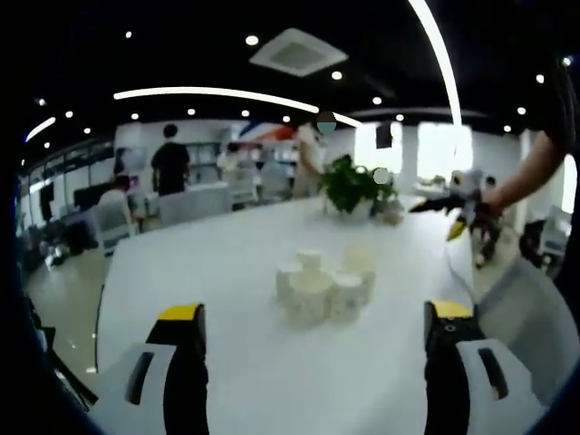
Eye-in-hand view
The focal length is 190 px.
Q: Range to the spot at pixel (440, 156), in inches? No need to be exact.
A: Estimated at 158 inches.
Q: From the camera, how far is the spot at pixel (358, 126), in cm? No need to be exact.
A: I'd say 558 centimeters.
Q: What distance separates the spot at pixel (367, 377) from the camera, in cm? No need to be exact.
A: 20 centimeters.
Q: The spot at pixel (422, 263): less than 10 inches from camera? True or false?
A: false
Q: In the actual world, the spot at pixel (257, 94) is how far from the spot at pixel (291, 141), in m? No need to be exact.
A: Somewhere around 2.78 meters.
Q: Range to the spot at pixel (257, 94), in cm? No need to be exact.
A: 316 centimeters or so.
